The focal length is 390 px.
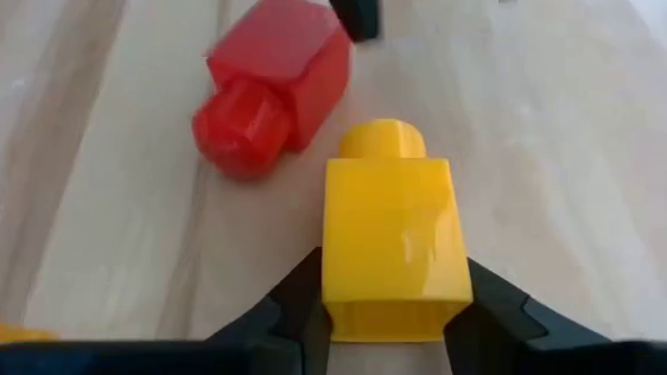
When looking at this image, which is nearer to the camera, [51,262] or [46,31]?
[51,262]

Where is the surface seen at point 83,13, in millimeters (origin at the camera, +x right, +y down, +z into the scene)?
(-107, -75, 171)

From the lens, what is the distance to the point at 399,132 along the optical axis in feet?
0.343

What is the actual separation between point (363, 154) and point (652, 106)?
4.94 inches

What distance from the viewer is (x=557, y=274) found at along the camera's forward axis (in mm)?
112

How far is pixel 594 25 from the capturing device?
16.8 centimetres

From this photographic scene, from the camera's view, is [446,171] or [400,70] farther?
[400,70]

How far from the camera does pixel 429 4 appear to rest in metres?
0.175

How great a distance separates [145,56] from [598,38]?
0.625 ft

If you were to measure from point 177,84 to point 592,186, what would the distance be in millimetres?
154

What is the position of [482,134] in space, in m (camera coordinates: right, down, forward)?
(0.054, -0.019, 0.138)

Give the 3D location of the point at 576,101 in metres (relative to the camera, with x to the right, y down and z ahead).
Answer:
(0.094, -0.033, 0.146)

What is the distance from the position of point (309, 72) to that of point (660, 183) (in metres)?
0.124

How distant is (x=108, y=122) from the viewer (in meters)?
0.141

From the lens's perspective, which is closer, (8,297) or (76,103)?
(8,297)

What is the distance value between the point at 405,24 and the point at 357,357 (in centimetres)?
13.6

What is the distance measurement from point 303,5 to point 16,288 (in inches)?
4.68

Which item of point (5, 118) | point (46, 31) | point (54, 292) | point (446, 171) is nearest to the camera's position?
point (446, 171)

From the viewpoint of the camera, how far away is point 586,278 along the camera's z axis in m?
0.111

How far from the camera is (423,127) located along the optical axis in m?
0.140

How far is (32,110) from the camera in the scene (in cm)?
14.4

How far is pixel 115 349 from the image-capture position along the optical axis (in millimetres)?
37

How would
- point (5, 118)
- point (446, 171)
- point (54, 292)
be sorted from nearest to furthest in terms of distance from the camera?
point (446, 171) < point (54, 292) < point (5, 118)
